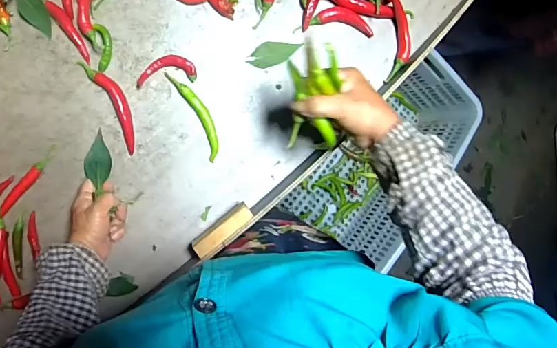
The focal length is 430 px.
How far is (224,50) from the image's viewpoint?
57.8cm

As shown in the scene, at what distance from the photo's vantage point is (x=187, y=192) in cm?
58.6

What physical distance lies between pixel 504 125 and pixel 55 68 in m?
1.67

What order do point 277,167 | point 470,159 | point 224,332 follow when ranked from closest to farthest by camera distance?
point 224,332
point 277,167
point 470,159

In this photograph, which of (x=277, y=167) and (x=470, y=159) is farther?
(x=470, y=159)

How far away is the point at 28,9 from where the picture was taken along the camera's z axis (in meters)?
0.50

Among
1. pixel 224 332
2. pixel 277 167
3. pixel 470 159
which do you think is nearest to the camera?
pixel 224 332

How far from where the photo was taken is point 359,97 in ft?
1.44

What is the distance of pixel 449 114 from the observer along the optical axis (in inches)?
50.39

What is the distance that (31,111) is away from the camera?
521mm

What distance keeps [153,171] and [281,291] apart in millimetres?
348

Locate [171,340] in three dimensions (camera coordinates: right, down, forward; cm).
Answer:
(-6.4, 11.1, 25.6)

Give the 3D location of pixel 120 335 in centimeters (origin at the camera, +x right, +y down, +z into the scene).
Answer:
(-10.2, 11.6, 26.5)

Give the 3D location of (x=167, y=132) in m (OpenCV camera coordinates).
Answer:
(-0.153, -0.058, 0.573)

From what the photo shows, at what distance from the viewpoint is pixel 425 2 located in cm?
62.2

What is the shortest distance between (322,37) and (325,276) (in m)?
0.41

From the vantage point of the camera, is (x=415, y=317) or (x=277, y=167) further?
(x=277, y=167)

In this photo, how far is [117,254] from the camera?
0.58 m

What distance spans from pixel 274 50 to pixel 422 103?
0.94m

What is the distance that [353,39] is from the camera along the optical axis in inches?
24.06

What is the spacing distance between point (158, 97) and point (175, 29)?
10.2 cm

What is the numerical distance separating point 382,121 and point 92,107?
391 millimetres
